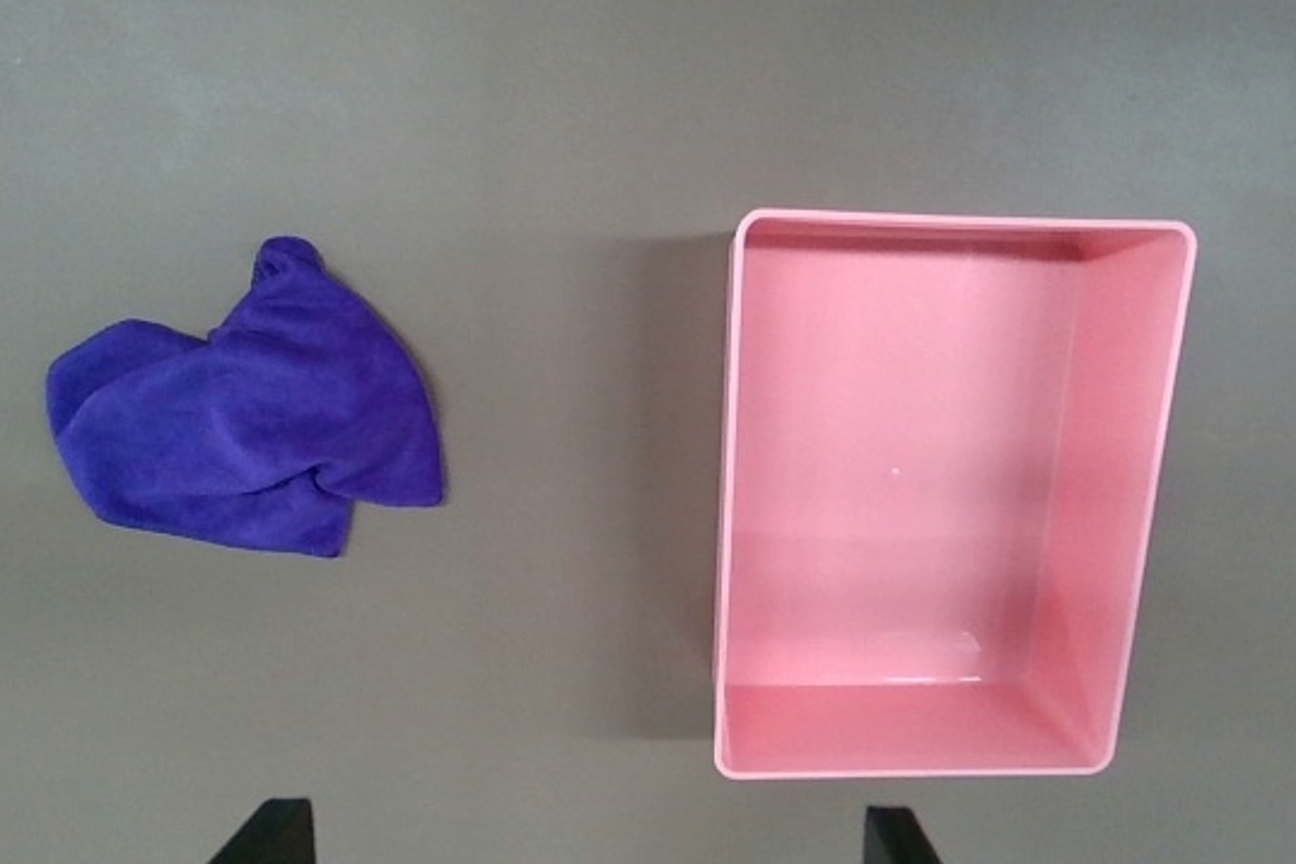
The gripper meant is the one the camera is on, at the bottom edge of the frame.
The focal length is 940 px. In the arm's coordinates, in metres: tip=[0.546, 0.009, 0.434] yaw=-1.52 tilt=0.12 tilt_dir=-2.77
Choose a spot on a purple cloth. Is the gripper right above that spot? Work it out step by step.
Purple cloth: at (244, 438)
Where the gripper would land: (608, 423)
Error right in the image ≈ -0.209 m
Error up in the image ≈ 0.003 m
Image right, in the arm's axes = (cos(yaw), sin(yaw)) = (cos(-1.52), sin(-1.52)) = (0.051, -0.999)
Image up, in the arm's axes = (-sin(yaw), cos(yaw)) = (0.999, 0.051)
Move = error right · image right + error up · image up = -0.209 · (0.051, -0.999) + 0.003 · (0.999, 0.051) = (-0.008, 0.209) m
New position = tip + move = (0.546, 0.009) + (-0.008, 0.209) = (0.538, 0.218) m
Distance to move = √((-0.008)² + 0.209²) = 0.209 m
Lined up (within 0.02 m)? 0.209 ≥ 0.02, so no
